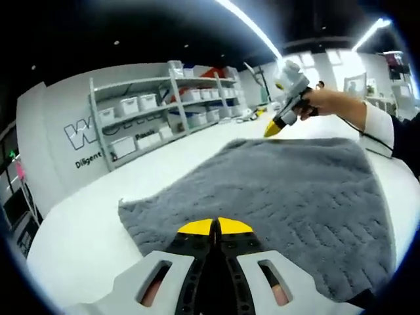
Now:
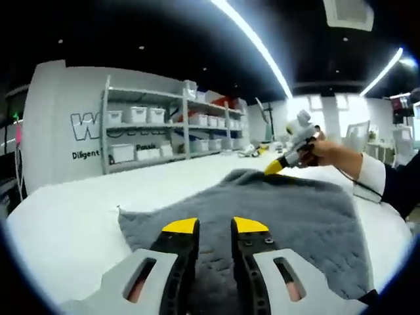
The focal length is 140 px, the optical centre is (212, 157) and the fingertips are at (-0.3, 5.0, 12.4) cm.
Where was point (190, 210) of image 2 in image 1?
[190, 187]
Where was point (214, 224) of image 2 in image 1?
[213, 198]
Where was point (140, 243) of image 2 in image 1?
[141, 232]
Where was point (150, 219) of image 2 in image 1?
[150, 205]
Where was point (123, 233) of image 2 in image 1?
[124, 225]
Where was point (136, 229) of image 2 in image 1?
[137, 218]
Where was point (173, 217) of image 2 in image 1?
[173, 198]
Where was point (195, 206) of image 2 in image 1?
[194, 182]
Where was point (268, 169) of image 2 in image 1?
[267, 132]
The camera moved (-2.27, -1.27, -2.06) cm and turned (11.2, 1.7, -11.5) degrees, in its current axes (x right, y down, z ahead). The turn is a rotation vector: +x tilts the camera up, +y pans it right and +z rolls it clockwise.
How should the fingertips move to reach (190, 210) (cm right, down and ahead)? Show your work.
Match in image 1: (190, 187)
Lens distortion: small
Without the rotation = (190, 187) rotated by (-11.2, -1.7, 11.5) degrees = (175, 211)
Disparity in x = 175 - 190 = -15 px
Pixels from centre = 175 - 212 = -37 px
Depth = (focal length * move right - pixels from centre * move ahead) / disparity = (140 * (-2.27) - (-37) * (-2.06)) / (-15) = (-317.8 - 76.22) / (-15) = -394.02 / (-15) = 26.3 cm
Right of the camera: about -4.4 cm
Down from the camera: about 10.6 cm
Offset = (right, down, depth) - fingertips = (-4.4, 10.6, 26.3) - (-0.3, 5.0, 12.4) = (-4.1, 5.6, 13.9) cm
Between the fingers? no
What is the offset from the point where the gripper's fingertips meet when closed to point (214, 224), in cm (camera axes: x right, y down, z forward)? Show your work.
Match in image 1: (213, 198)
Lens distortion: small
Without the rotation = (213, 198) rotated by (-11.2, -1.7, 11.5) degrees = (197, 229)
Disparity in x = 197 - 214 = -17 px
Pixels from centre = 197 - 212 = -15 px
Depth = (focal length * move right - pixels from centre * move ahead) / disparity = (140 * (-2.27) - (-15) * (-2.06)) / (-17) = (-317.8 - 30.9) / (-17) = -348.7 / (-17) = 20.5 cm
Right of the camera: about 0.3 cm
Down from the camera: about 10.8 cm
Offset = (right, down, depth) - fingertips = (0.3, 10.8, 20.5) - (-0.3, 5.0, 12.4) = (0.6, 5.8, 8.1) cm
Between the fingers? no
